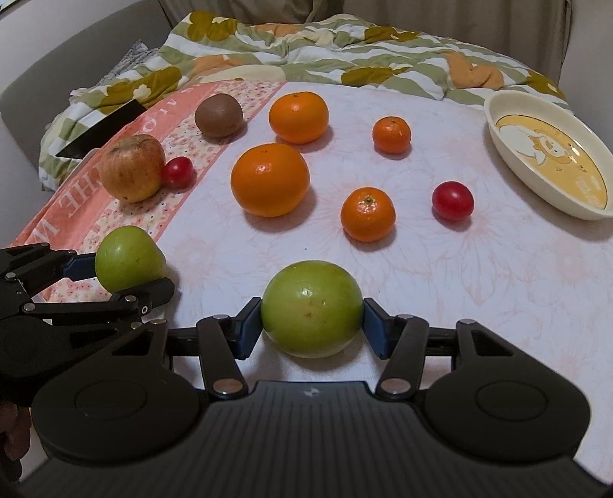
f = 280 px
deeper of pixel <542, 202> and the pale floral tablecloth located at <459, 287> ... Pixel <542, 202>
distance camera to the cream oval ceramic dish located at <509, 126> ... 252mm
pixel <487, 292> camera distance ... 164mm
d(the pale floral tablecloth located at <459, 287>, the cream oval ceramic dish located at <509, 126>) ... 223mm
